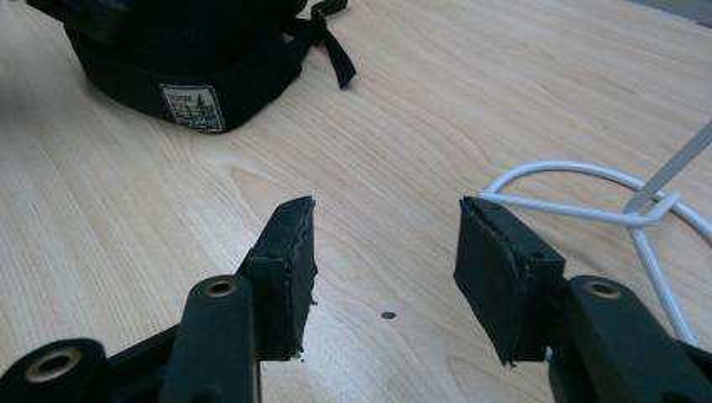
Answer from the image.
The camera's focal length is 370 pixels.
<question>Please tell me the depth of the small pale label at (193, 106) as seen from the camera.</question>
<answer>It's 8.8in away.</answer>
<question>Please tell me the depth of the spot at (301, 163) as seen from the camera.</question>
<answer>It's 8.7in away.</answer>
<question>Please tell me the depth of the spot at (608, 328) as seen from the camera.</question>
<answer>It's 2.2in away.</answer>
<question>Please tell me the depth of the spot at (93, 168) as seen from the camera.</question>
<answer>It's 8.3in away.</answer>
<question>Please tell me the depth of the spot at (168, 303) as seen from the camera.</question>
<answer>It's 6.4in away.</answer>
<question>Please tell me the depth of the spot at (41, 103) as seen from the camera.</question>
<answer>It's 9.8in away.</answer>
